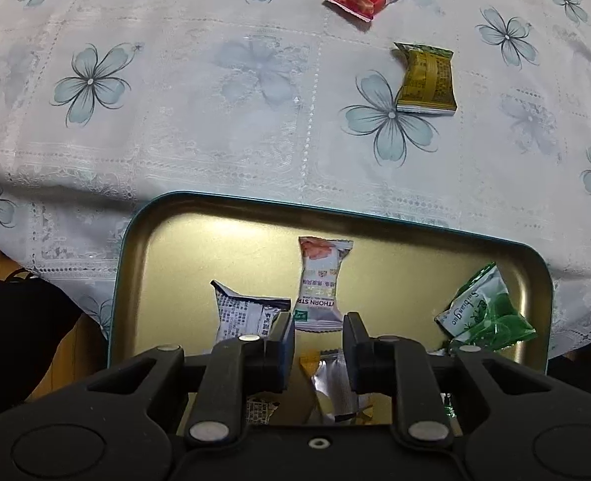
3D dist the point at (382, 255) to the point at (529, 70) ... 25.8 cm
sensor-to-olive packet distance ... 25.5 cm
